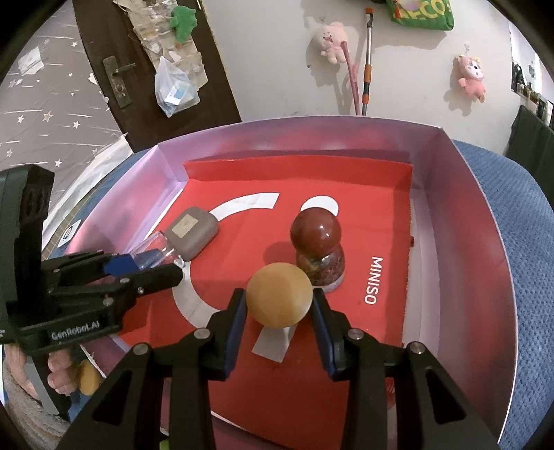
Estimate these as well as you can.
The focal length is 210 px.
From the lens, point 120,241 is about 7.9 inches away.
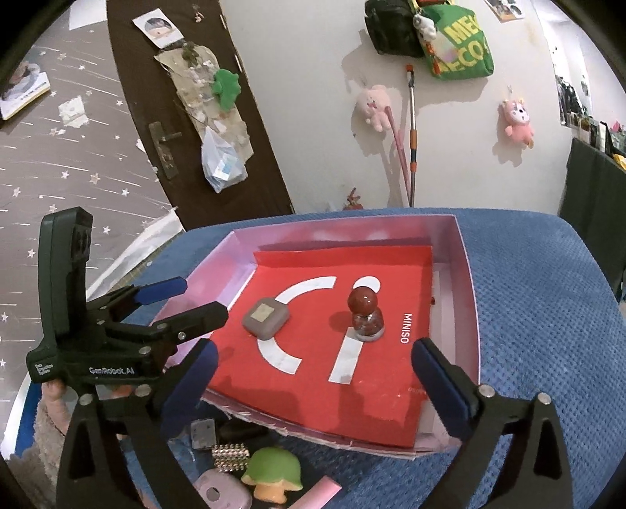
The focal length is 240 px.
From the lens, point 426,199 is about 47.8 inches away.
